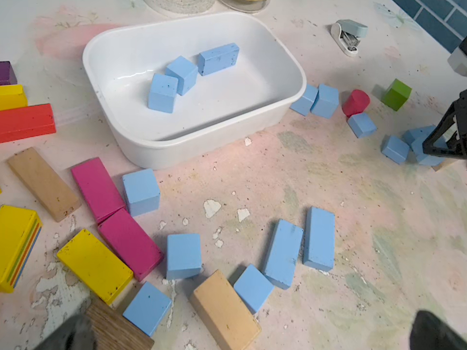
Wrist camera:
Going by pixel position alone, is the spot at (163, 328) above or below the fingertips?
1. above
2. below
2. below
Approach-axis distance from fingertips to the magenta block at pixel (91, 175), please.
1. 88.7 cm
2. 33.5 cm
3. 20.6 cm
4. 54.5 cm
3. 20.6 cm
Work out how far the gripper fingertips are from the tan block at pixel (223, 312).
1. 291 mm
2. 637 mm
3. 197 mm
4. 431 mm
3. 197 mm
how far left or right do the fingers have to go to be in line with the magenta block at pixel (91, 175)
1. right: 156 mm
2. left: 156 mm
2. left: 156 mm
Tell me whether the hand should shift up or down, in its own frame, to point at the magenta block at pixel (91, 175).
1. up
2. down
2. down
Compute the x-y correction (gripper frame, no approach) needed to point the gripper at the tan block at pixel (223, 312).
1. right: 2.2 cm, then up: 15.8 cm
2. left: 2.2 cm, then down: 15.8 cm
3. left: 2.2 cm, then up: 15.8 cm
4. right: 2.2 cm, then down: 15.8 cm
2. left: 2.2 cm, then down: 15.8 cm
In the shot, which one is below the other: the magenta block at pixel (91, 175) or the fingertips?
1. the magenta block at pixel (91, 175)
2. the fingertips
2. the fingertips
